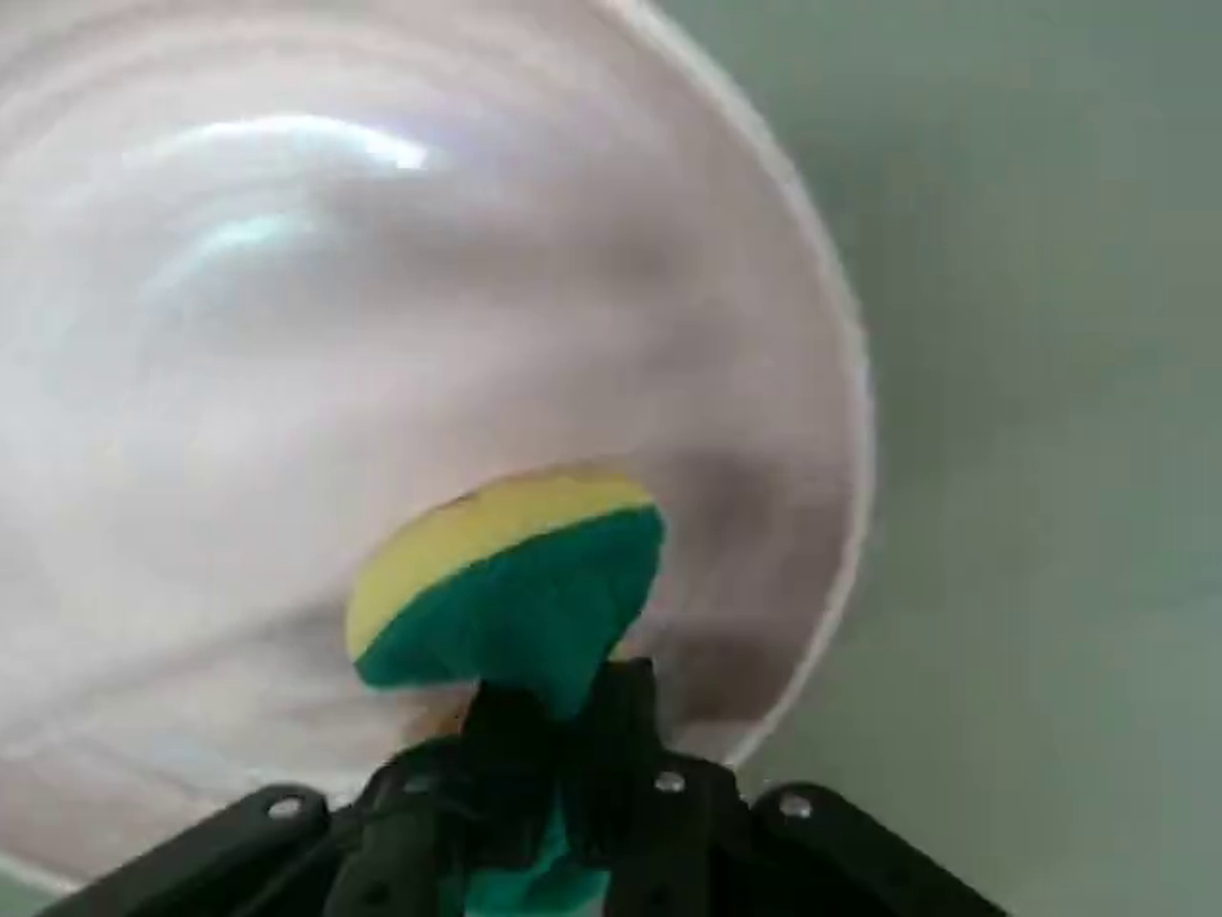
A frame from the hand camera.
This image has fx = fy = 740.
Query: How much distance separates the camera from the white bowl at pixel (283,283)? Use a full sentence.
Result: The camera's distance to the white bowl at pixel (283,283) comes out to 5.3in.
